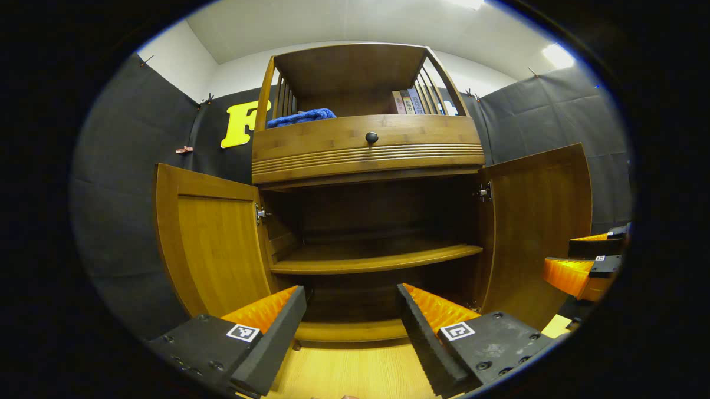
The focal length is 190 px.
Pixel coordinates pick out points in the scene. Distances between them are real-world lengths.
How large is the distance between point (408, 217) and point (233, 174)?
84.2cm

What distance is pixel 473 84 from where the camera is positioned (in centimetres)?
103.0

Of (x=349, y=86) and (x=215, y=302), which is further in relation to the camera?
(x=349, y=86)

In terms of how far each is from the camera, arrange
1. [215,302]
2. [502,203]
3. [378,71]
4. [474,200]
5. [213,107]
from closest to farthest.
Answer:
1. [215,302]
2. [502,203]
3. [474,200]
4. [378,71]
5. [213,107]

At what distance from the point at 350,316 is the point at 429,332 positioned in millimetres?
620

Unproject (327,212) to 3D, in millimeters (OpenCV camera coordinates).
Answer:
(-109, 59, 741)

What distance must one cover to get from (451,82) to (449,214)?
1.596ft

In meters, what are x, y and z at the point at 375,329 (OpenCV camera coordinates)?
(0.068, 0.458, 0.451)

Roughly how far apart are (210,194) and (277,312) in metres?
0.212

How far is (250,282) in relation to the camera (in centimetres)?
28.5

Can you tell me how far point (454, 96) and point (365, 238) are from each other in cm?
63.9

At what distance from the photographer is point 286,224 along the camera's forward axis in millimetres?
565

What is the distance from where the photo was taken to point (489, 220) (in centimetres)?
35.3

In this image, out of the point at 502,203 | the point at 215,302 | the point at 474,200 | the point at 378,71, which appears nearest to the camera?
the point at 215,302

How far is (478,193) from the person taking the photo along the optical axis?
391mm

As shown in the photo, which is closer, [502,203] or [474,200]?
[502,203]

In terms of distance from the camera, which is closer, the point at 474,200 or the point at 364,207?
the point at 474,200

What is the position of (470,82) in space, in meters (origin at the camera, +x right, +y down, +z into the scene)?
(0.957, -1.088, 1.031)

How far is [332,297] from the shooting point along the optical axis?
2.324 ft

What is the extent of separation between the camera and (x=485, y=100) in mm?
977

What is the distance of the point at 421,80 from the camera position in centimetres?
64.4

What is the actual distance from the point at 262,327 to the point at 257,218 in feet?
1.112

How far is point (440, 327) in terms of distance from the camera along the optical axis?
0.238ft
